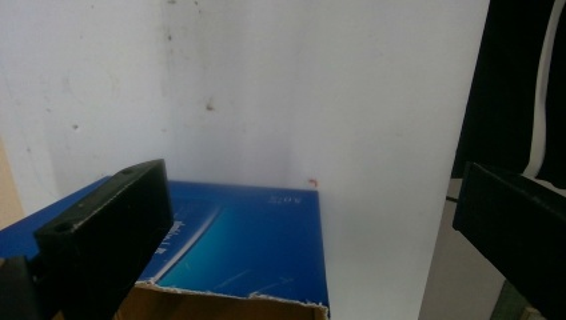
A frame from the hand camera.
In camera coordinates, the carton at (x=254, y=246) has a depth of 21.8 cm.
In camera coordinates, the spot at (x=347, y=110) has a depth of 29.1 cm.
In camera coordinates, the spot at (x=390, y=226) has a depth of 33.1 cm.
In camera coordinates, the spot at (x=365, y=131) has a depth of 29.7 cm.
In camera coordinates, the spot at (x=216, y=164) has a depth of 31.9 cm.
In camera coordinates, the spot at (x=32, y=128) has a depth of 32.0 cm.
